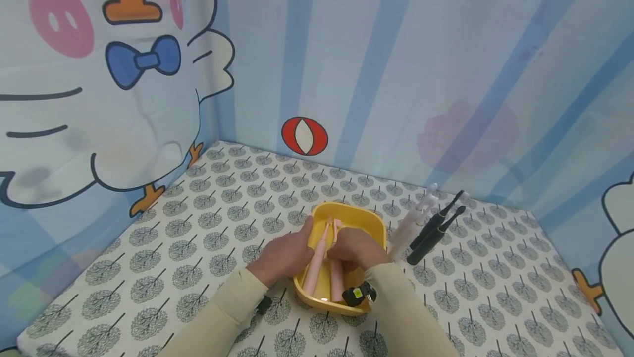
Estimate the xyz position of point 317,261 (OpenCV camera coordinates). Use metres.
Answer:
(-0.002, 0.181, 0.510)

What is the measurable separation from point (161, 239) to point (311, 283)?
31.3 centimetres

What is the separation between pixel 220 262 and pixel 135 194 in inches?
9.12

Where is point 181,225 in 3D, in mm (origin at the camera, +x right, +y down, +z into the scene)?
(-291, 110, 545)

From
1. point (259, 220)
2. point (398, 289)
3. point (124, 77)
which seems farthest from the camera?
point (259, 220)

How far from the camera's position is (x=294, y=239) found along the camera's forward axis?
45.0 cm

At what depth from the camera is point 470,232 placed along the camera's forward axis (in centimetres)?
67.2

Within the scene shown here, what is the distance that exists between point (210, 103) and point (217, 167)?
20.0cm

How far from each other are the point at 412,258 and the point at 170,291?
482mm

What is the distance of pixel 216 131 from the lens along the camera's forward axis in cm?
77.5

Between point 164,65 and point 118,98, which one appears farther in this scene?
point 164,65

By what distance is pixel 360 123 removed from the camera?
0.69m

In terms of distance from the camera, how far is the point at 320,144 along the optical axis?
75.2cm

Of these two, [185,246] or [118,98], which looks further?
[185,246]

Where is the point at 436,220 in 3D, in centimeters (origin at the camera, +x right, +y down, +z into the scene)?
(25.6, 9.9, 55.2)

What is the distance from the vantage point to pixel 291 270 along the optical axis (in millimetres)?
414

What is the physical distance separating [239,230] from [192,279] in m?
0.13

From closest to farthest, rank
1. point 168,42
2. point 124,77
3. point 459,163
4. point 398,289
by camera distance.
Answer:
point 398,289 < point 124,77 < point 168,42 < point 459,163

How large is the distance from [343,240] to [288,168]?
1.178 ft

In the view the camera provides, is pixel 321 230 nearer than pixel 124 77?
No

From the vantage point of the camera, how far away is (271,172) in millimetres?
723

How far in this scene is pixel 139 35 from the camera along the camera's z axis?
404 millimetres

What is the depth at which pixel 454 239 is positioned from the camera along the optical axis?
64.8 centimetres
